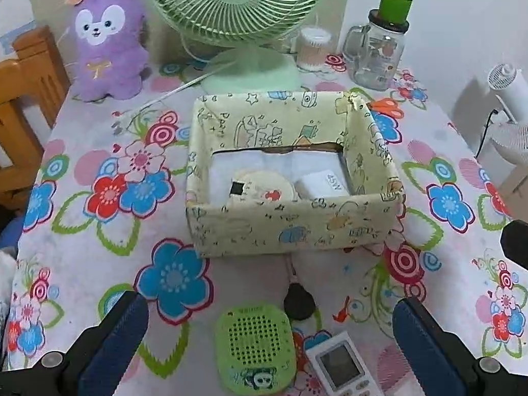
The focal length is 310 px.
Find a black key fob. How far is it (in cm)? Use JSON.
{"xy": [298, 300], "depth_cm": 30.7}
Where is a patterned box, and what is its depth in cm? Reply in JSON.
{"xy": [291, 231], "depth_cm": 28.9}
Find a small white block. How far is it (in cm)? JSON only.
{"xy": [324, 183], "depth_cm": 35.1}
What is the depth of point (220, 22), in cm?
32.4
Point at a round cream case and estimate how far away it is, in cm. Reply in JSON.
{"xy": [265, 188], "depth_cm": 36.1}
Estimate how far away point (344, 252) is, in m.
0.34
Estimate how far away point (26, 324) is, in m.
0.26
